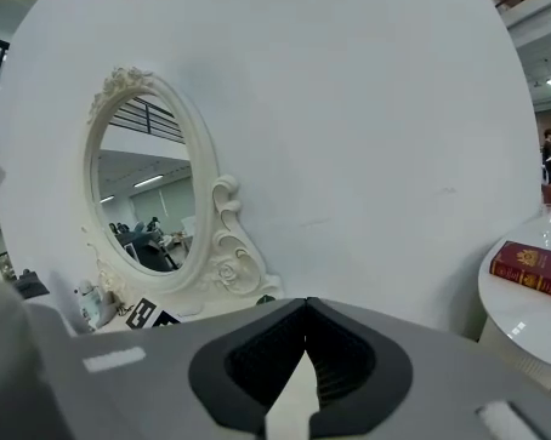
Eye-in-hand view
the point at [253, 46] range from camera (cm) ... 37.9
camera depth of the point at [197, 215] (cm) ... 46.3
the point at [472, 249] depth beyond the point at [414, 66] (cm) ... 10.4
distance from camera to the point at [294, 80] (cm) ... 39.5
